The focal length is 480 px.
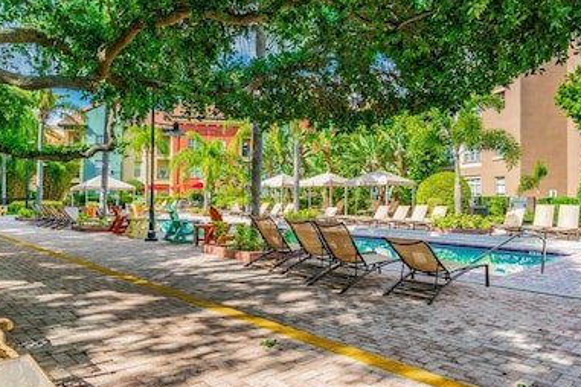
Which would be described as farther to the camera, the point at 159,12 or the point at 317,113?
the point at 317,113

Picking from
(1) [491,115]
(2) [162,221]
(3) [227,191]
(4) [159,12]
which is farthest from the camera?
(3) [227,191]

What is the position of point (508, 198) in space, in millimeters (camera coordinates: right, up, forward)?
(12572, -328, 28146)

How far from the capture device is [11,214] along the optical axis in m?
35.2

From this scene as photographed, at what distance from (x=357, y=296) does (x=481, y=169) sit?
94.1 feet

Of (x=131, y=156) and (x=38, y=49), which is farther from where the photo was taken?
(x=131, y=156)

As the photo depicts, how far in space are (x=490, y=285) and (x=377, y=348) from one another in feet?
14.5

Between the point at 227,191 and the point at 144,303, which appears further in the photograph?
the point at 227,191

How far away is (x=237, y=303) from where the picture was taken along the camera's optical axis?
6.99 m

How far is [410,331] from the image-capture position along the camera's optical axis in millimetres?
5704

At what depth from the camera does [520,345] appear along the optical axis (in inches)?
208

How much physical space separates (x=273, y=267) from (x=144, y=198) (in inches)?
1621

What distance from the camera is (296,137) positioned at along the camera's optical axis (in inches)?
942

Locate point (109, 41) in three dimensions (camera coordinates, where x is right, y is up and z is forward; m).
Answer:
(-2.86, 2.38, 7.40)

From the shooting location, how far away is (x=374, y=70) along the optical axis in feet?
28.9

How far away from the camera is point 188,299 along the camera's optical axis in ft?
23.7

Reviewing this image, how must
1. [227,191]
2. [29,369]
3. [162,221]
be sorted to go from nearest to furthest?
[29,369]
[162,221]
[227,191]

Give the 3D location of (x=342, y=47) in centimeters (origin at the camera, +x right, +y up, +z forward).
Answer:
(76, 218, 719)

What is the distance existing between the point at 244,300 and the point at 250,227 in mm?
5143

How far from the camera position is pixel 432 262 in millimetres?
7548

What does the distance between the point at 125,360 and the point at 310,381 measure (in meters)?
1.81

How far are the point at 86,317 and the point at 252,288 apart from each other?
2861 mm

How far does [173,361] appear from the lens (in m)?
4.53
